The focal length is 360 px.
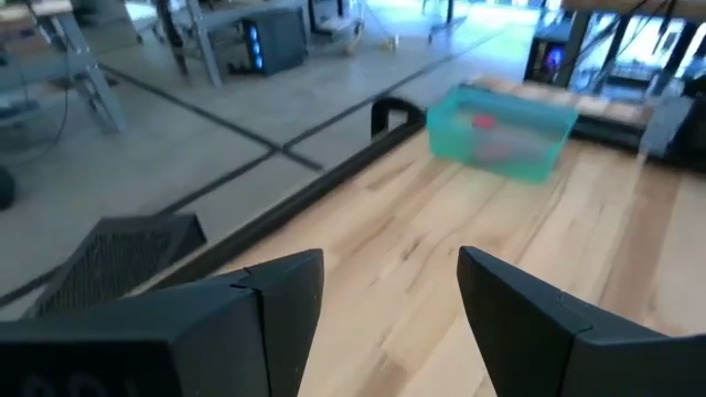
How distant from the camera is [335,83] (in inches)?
128.04

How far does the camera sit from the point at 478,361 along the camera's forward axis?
0.299 m

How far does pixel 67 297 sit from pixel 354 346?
0.707 meters

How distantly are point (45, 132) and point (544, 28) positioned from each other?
3.815 metres

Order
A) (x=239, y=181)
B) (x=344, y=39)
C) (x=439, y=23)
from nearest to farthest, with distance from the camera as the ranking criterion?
(x=239, y=181) → (x=344, y=39) → (x=439, y=23)

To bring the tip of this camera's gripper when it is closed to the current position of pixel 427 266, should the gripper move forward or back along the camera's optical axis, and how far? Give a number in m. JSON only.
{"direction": "forward", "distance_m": 0.274}

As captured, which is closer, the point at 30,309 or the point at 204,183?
the point at 30,309

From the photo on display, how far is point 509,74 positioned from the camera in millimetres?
3217

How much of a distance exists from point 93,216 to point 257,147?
1.005 m

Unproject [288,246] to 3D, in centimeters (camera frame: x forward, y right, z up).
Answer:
(41.7, -7.9, -5.2)

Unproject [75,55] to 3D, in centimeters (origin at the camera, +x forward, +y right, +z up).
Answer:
(241.1, -191.7, 100.0)

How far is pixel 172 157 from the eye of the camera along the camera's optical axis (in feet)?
7.762

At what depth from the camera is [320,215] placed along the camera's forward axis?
0.457 m

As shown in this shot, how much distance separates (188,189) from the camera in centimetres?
206.2

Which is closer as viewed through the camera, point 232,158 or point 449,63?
point 232,158

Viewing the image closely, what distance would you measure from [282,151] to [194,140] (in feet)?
2.322

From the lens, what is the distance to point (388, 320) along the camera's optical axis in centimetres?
33.4

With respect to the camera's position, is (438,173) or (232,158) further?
(232,158)

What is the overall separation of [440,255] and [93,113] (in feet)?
11.785

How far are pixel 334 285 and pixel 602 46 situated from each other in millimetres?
2932

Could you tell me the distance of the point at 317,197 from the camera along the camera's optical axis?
0.481 meters

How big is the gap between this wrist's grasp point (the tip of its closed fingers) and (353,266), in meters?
0.284

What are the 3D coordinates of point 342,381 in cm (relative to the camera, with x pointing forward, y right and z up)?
(29.2, -1.2, -14.7)

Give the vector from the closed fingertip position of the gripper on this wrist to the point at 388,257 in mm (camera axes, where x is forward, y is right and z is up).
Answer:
(286, 26, -42)

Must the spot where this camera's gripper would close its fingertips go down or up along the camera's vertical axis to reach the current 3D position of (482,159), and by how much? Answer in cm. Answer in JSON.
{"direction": "up", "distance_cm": 8.1}

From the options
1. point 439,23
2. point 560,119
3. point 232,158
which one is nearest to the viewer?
point 560,119

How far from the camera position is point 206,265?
1.265 ft
